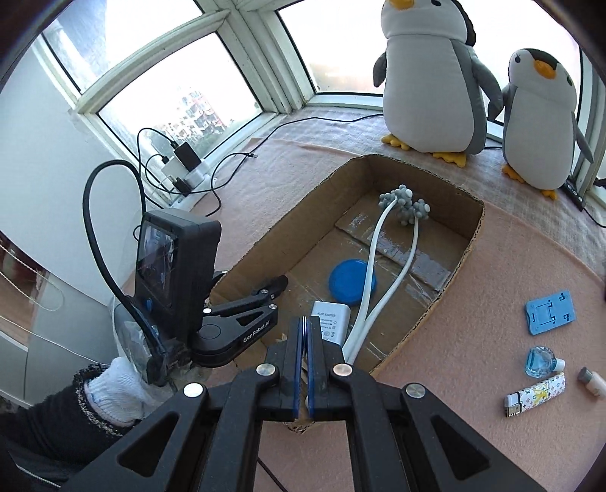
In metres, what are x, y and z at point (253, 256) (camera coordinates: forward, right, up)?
(0.251, -0.055, 0.008)

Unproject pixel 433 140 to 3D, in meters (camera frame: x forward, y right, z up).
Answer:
(0.279, 0.196, 0.187)

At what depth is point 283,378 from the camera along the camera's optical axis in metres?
0.078

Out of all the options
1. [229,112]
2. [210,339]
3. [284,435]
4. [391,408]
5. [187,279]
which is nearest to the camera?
[391,408]

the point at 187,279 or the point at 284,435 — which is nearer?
the point at 187,279

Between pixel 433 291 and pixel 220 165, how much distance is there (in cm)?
53.8

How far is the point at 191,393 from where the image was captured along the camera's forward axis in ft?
0.205

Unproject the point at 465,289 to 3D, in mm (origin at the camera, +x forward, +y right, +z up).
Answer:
(201, 167, -27)

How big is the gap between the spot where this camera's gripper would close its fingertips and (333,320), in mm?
85

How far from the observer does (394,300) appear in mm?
223

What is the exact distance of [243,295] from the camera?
10.45 inches

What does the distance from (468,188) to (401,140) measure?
14.0 centimetres

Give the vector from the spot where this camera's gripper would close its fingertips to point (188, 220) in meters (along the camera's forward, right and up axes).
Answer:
(0.009, -0.076, 0.065)

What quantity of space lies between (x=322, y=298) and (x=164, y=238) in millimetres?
172

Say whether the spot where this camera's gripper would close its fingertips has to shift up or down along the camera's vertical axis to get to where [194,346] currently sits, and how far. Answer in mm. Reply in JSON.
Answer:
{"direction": "down", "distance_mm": 21}

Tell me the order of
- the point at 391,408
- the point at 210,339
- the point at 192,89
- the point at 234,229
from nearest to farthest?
the point at 391,408, the point at 210,339, the point at 234,229, the point at 192,89

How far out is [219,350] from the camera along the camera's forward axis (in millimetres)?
148

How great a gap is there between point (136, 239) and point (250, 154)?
0.327 metres

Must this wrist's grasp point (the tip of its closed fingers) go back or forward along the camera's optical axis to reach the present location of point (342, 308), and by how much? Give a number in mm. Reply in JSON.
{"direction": "forward", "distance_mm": 83}

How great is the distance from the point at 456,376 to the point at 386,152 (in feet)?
1.124

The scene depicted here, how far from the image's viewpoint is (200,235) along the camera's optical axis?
0.133 m

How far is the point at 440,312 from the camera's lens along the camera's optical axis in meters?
0.202

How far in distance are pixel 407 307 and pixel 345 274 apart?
73 mm

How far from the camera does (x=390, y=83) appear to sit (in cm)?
26.1

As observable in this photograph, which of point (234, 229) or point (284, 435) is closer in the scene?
point (284, 435)

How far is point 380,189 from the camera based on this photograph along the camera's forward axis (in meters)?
0.295
